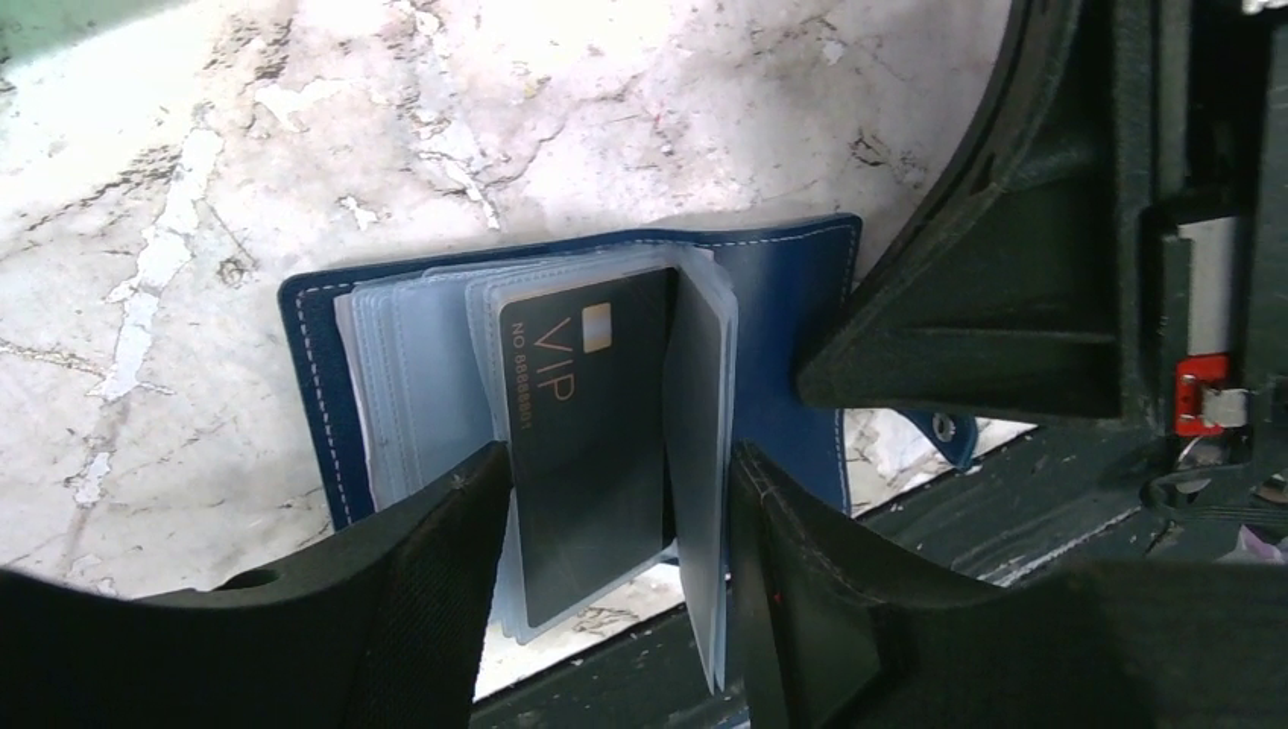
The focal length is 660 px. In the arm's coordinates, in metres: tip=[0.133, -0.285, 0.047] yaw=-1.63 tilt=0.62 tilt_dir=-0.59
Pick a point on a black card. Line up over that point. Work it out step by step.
Black card: at (584, 334)
Where the gripper would land: (598, 428)
Error right in the picture: about -0.003 m
Error up in the picture: about 0.025 m
Picture right, in the arm's axes = (cos(yaw), sin(yaw)) = (cos(-1.63), sin(-1.63)) = (-0.059, -0.998)
Picture up, in the arm's axes = (-sin(yaw), cos(yaw)) = (0.998, -0.059)
Move = error right * picture right + error up * picture up = -0.003 * (-0.059, -0.998) + 0.025 * (0.998, -0.059) = (0.025, 0.002) m
New position = tip + move = (0.133, -0.285) + (0.025, 0.002) = (0.158, -0.283) m
Length of the move = sqrt(0.025^2 + 0.002^2) = 0.025 m
Lined up before the move (within 0.02 m)? 0.025 >= 0.02, so no
